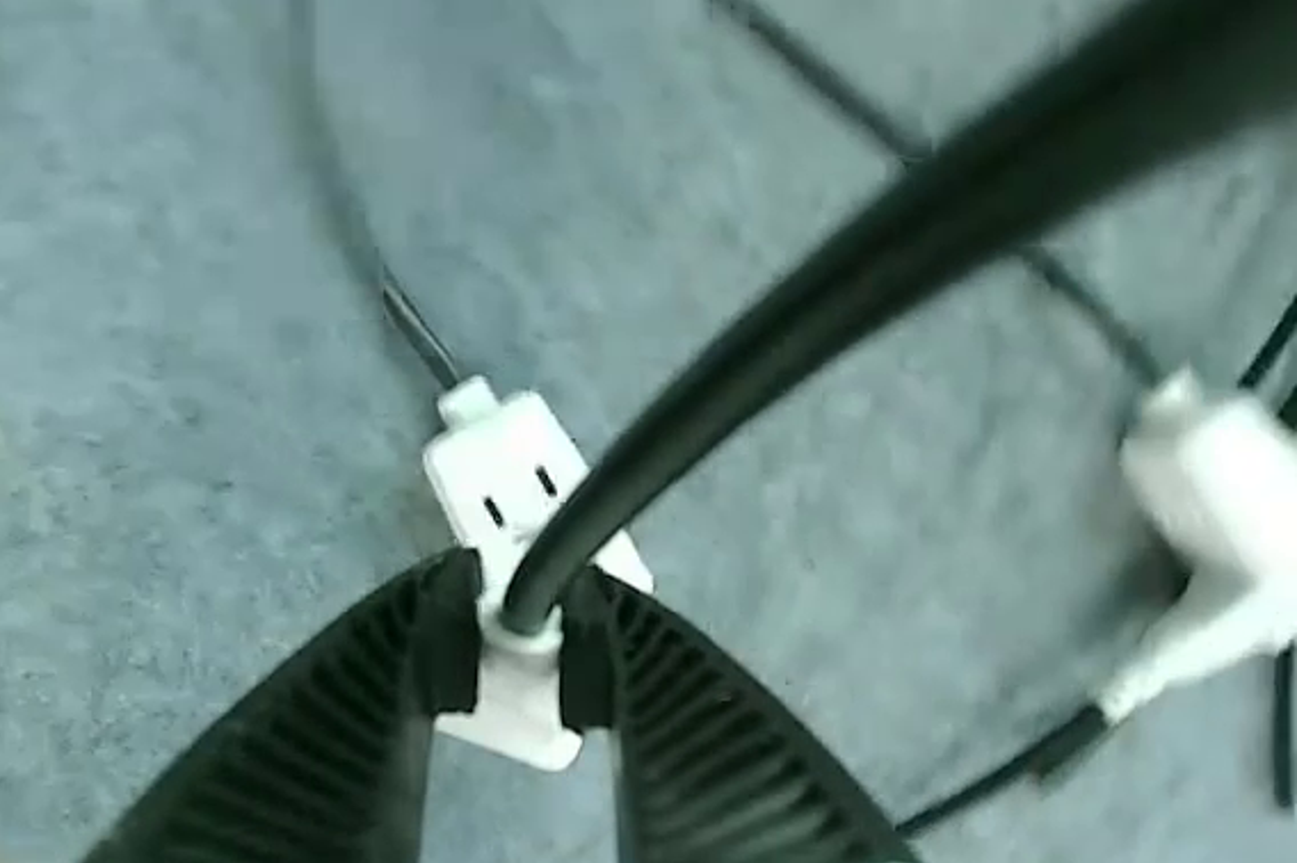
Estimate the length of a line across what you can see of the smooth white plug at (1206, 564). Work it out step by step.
Real size ≈ 5.8 cm
Opposite edges: (1195, 678), (1223, 396)
Size in the image = √((1223 − 1195)² + (678 − 396)²) = 283 px
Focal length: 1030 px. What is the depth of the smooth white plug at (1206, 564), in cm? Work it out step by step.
Depth = focal length × real size / size in the image = 1030 × 5.8 / 283 = 21.1 cm
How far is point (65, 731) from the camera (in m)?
0.209
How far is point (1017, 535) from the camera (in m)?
0.231
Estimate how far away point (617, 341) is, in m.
0.223
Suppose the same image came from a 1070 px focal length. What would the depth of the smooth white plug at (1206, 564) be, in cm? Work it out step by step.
Depth = focal length × real size / size in the image = 1070 × 5.8 / 283 = 21.9 cm
